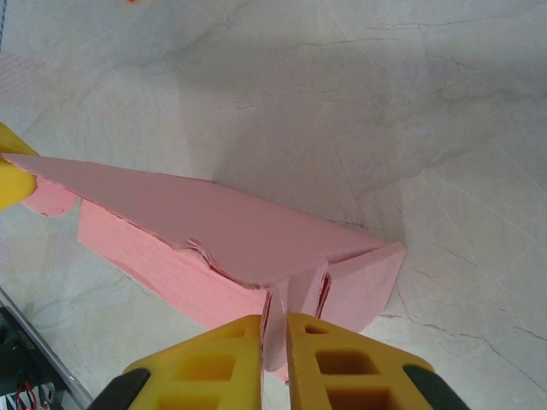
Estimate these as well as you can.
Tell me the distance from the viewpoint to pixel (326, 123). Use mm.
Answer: 215 millimetres
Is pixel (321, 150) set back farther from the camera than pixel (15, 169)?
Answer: yes
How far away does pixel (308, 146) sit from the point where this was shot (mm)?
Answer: 222 millimetres
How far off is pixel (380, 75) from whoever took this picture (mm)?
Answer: 197 millimetres
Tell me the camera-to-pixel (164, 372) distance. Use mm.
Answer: 62 millimetres
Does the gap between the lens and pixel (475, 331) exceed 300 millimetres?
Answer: no
